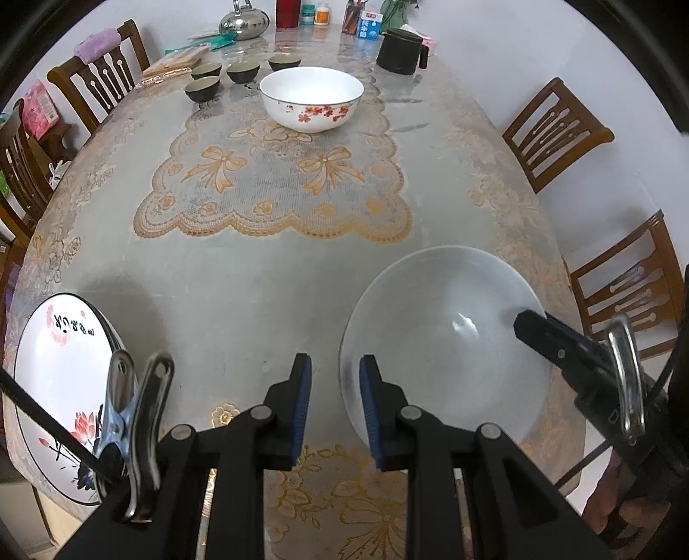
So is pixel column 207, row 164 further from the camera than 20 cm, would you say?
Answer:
Yes.
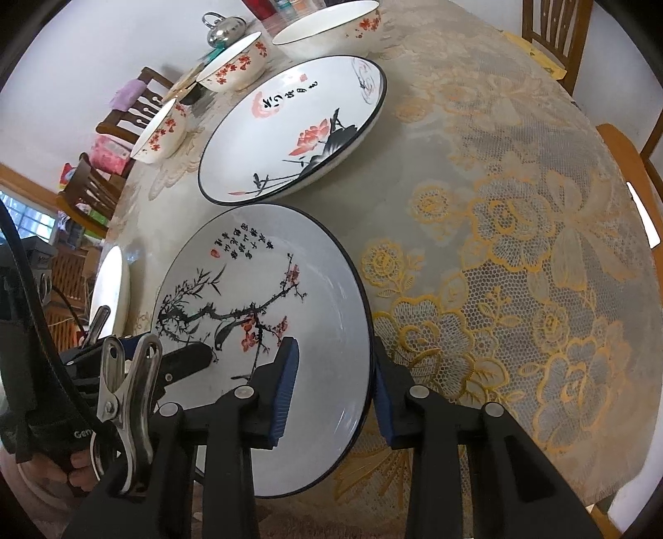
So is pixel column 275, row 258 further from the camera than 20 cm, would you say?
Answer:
No.
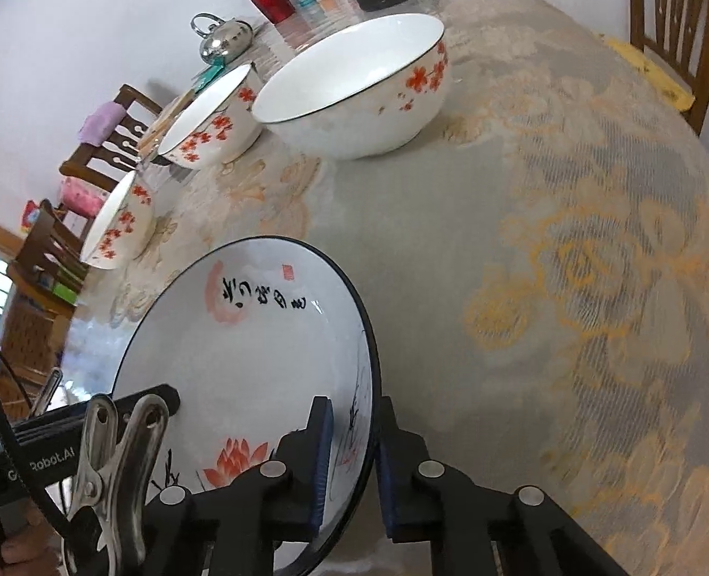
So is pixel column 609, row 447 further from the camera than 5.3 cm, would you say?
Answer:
Yes.
